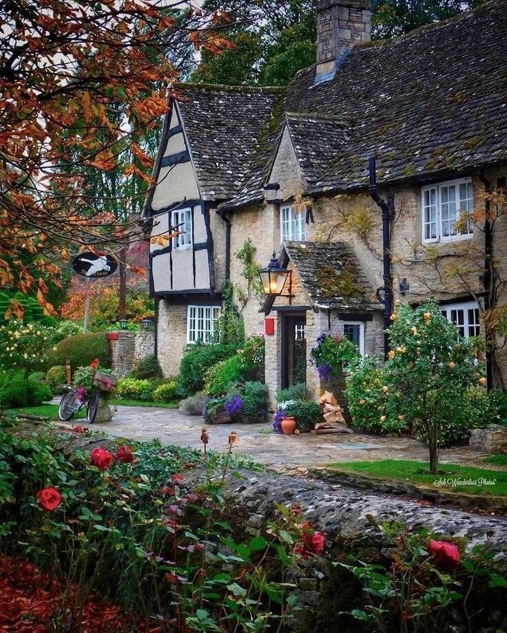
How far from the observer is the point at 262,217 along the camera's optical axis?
861 inches

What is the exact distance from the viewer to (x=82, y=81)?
5797 mm

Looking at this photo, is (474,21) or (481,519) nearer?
(481,519)

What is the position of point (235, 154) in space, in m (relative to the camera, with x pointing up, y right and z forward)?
(4.89, -0.55, 24.30)

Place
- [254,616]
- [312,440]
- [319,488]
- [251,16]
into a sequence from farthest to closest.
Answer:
[312,440]
[251,16]
[319,488]
[254,616]

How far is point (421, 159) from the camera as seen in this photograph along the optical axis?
17.4 metres

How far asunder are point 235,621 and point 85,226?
10.4 ft

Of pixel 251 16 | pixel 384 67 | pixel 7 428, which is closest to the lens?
pixel 251 16

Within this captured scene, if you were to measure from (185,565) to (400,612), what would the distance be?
150 cm

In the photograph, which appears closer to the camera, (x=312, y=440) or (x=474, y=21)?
(x=312, y=440)

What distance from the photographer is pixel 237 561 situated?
4.59 metres

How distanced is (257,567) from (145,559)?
1.28 metres

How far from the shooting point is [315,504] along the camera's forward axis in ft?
15.2

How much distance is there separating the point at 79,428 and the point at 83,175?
90.6 inches

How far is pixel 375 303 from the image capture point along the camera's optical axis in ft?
59.7

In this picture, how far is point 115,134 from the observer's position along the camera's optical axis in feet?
19.4

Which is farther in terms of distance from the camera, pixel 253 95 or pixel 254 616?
pixel 253 95

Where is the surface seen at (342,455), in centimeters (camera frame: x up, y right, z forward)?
(-233, 149, 1350)

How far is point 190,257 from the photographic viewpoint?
24312 mm

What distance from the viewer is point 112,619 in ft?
16.5

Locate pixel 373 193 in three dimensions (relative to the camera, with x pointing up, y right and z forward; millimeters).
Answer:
(2725, 2664, 17859)

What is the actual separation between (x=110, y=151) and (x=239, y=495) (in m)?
2.95

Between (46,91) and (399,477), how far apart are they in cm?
691
